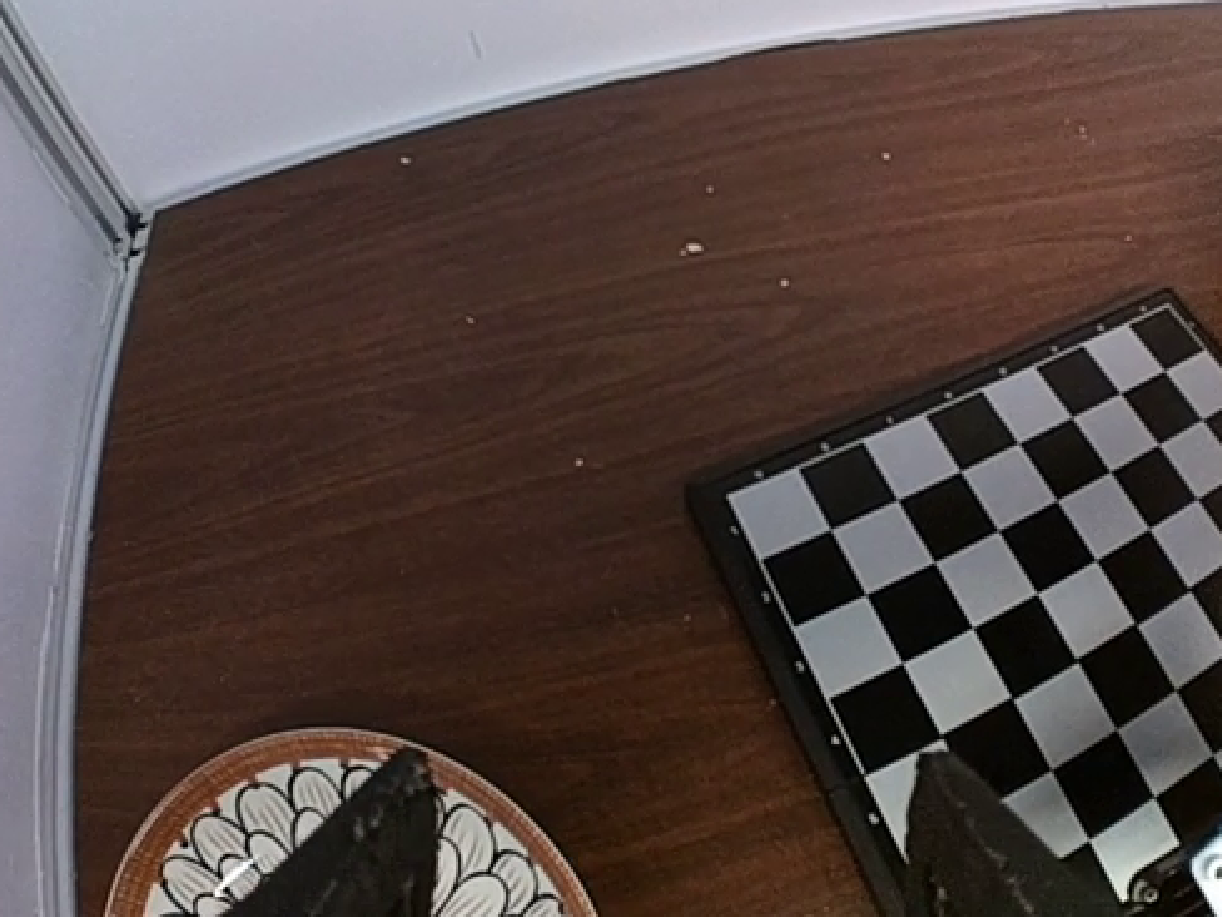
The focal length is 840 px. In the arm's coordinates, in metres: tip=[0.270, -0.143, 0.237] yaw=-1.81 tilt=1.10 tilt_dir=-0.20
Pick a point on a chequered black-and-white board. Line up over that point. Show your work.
Chequered black-and-white board: at (1035, 572)
Spot straight below the gripper: (716, 889)
Gap right in the picture: about 0.132 m
Gap up in the picture: about 0.113 m
Picture right, in the arm's axes = (cos(yaw), sin(yaw)) = (cos(-1.81), sin(-1.81)) = (-0.237, -0.972)
Picture up, in the arm's axes = (-sin(yaw), cos(yaw)) = (0.972, -0.237)
Move = gap right * picture right + gap up * picture up = 0.132 * (-0.237, -0.972) + 0.113 * (0.972, -0.237) = (0.079, -0.155) m
Goal = tip + move = (0.270, -0.143) + (0.079, -0.155) = (0.349, -0.298) m
Distance to move = sqrt(0.079^2 + (-0.155)^2) = 0.174 m
Lined up to begin with (within 0.02 m)? 0.174 >= 0.02, so no
